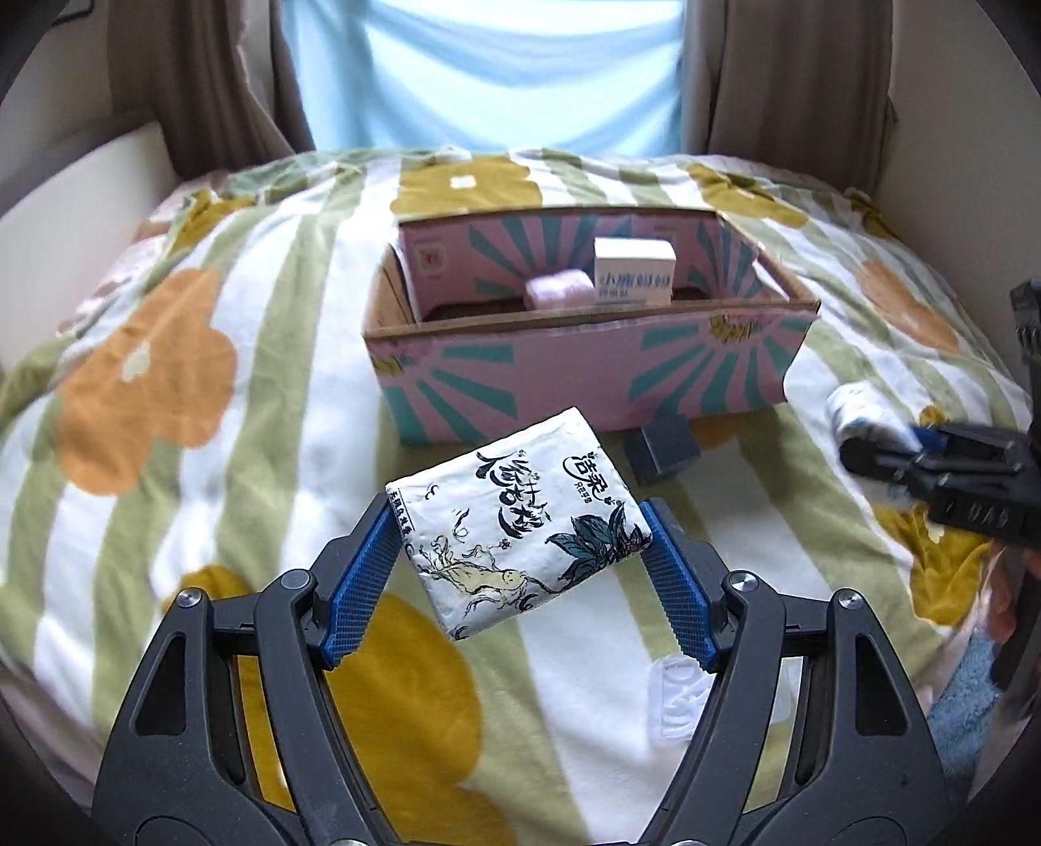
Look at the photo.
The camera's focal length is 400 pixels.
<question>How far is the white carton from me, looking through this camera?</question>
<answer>12.1 in</answer>
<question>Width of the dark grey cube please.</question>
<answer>2.0 in</answer>
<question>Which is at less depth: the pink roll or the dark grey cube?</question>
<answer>the dark grey cube</answer>
